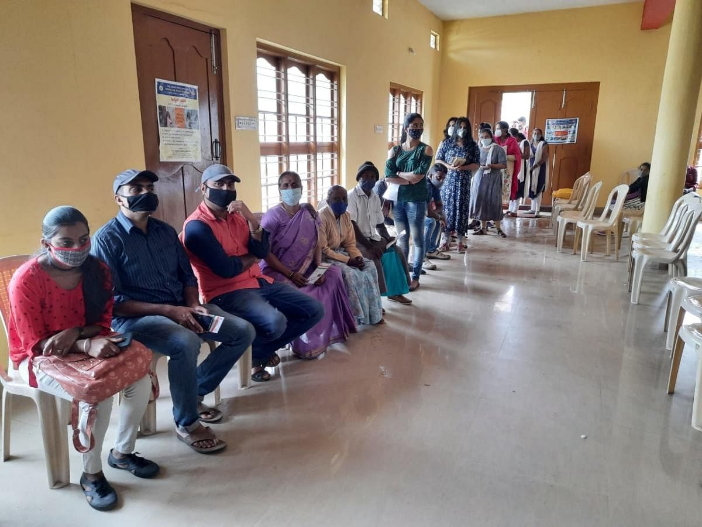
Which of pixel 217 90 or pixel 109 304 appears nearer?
pixel 109 304

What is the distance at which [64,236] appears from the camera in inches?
66.7

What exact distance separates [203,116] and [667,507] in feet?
12.3

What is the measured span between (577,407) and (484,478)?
827 millimetres

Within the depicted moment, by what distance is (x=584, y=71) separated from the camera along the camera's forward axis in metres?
8.47

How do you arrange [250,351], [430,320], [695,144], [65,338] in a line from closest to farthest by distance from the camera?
[65,338]
[250,351]
[430,320]
[695,144]

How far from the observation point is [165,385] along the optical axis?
8.58ft

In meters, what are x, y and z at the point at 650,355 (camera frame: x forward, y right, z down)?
(3.04, 1.89, 0.58)

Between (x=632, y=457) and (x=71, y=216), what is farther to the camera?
(x=632, y=457)

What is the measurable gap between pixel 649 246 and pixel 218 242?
346cm

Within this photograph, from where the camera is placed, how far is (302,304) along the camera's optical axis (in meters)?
2.70

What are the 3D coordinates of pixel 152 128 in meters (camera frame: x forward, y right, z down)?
(3.39, -1.39, -0.95)

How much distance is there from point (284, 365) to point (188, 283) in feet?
2.90

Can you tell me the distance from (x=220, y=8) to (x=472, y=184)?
4045 mm

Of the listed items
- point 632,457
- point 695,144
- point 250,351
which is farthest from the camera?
point 695,144

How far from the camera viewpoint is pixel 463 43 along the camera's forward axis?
9234 mm

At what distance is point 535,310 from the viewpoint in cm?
386

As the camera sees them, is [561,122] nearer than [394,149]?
No

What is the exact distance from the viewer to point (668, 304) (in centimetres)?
346

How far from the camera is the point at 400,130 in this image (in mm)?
8133

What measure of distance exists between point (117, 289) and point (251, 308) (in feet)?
2.16

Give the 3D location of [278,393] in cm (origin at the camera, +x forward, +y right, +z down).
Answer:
(254, -38, 69)

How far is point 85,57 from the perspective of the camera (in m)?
2.82
